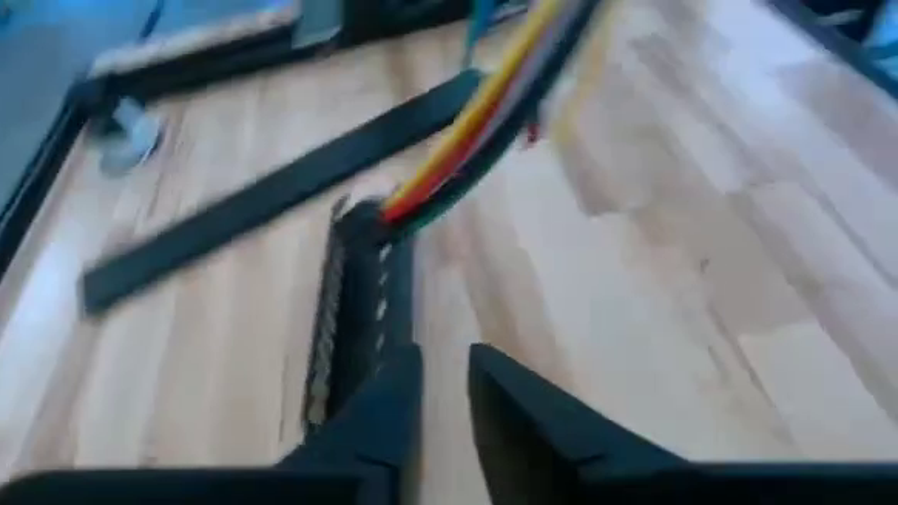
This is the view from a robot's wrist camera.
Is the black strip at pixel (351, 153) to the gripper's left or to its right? left
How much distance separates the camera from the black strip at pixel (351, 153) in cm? 44.6 cm
